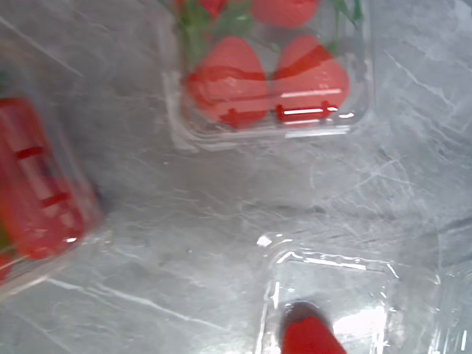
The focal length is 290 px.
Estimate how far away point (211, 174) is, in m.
0.18
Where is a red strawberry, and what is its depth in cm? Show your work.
Location: (311, 82)
Edges: (270, 86), (344, 70)
Span in the image = sqrt((344 - 270)^2 + (86 - 70)^2) = 76 px
Actual span ≈ 3.9 cm
Distance from the camera = focal length * actual span / span in the image = 290 * 3.9 / 76 = 14.9 cm
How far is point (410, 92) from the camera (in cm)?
17.9
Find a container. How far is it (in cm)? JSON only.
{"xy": [265, 60], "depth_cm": 14.0}
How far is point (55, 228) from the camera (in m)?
0.14
